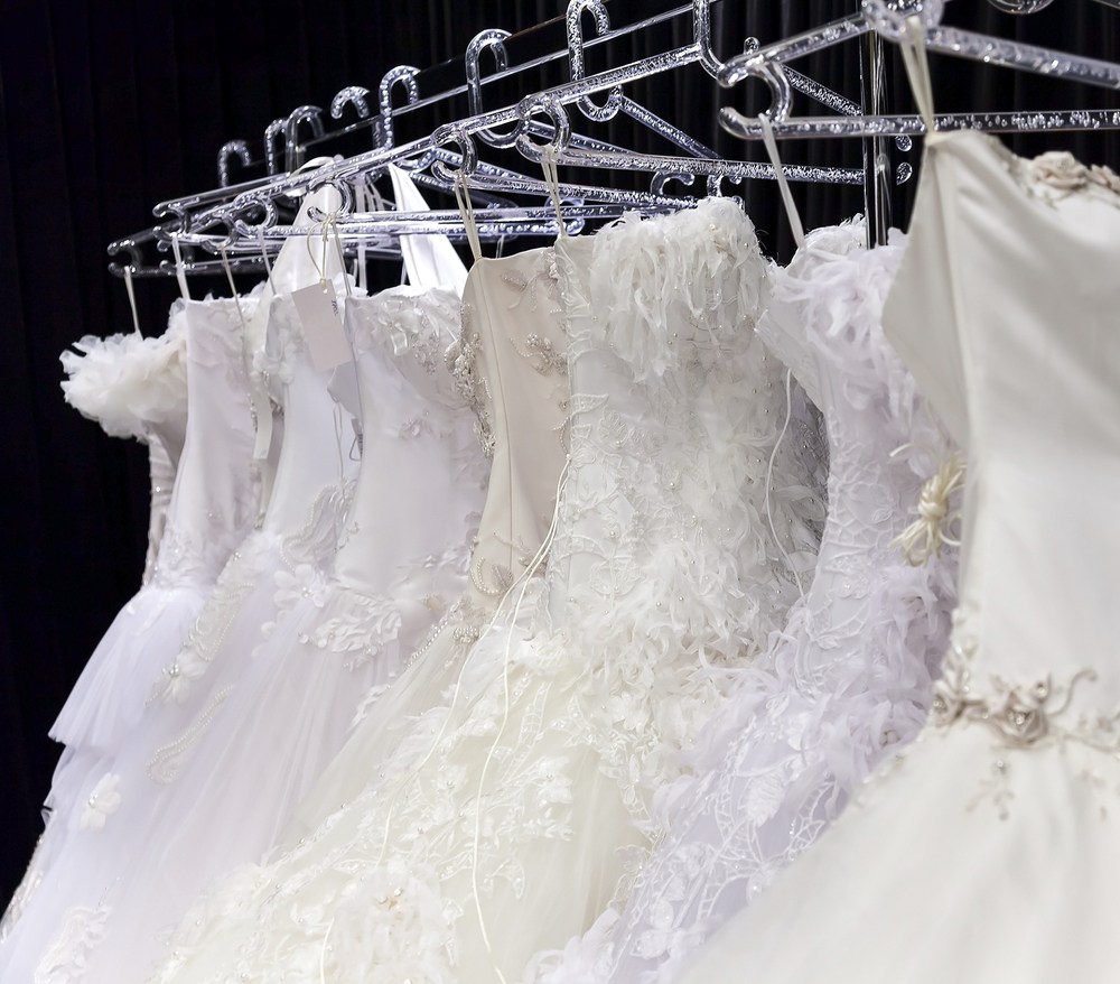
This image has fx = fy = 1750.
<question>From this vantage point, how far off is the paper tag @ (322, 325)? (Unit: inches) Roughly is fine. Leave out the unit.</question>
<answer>79</answer>
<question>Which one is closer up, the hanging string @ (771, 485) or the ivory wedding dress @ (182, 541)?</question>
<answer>hanging string</answer>
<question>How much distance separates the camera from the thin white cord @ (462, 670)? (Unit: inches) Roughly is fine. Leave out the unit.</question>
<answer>67</answer>
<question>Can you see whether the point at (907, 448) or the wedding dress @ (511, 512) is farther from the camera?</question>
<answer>wedding dress @ (511, 512)</answer>
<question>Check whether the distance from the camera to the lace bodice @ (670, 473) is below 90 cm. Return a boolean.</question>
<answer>false</answer>
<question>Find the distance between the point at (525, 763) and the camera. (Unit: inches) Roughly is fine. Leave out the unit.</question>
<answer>62</answer>
